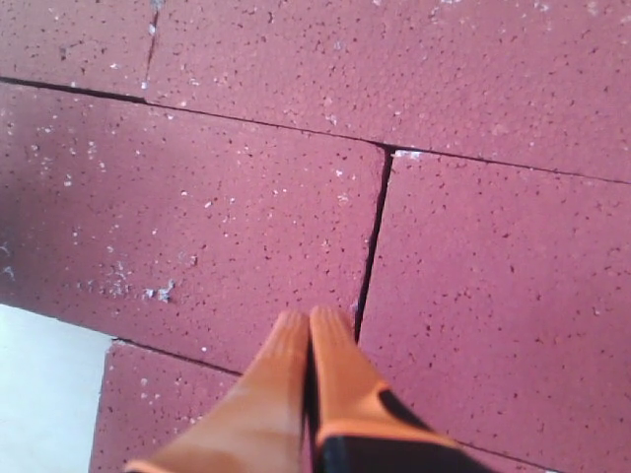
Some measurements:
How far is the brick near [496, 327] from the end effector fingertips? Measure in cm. It's 12 centimeters.
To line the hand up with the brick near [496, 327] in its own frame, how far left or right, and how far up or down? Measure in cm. You'd move 8 centimeters to the right and 4 centimeters down.
